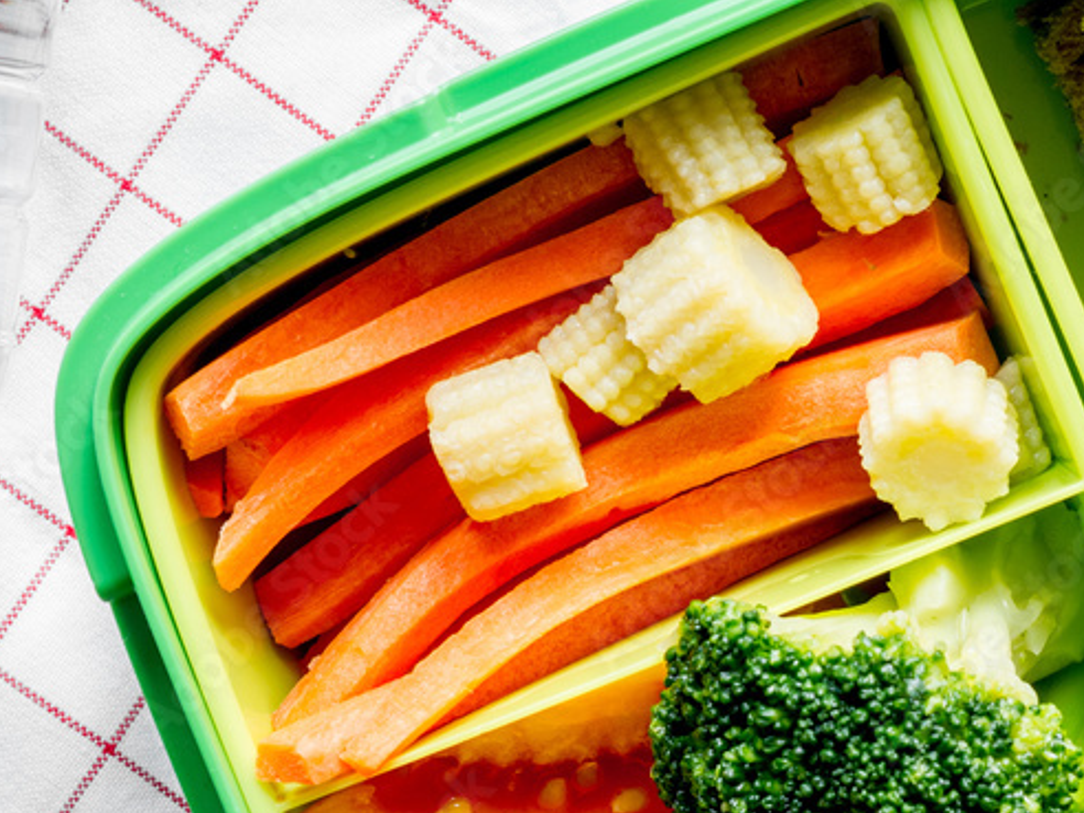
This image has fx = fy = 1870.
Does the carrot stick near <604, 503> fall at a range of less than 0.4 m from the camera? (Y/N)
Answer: Y
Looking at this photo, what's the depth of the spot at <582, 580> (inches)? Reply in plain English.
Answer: Measured from the camera, the spot at <582, 580> is 8.3 in away.
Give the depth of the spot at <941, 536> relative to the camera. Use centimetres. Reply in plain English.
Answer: The spot at <941, 536> has a depth from the camera of 20.6 cm.
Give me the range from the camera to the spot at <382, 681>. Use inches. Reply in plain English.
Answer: Along the camera's viewing axis, the spot at <382, 681> is 8.4 in out.
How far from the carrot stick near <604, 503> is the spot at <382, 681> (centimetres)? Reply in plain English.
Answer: Measured point to point, the spot at <382, 681> and the carrot stick near <604, 503> are 3.3 cm apart.
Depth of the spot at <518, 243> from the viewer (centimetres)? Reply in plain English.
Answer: In this image, the depth of the spot at <518, 243> is roughly 21.3 cm.
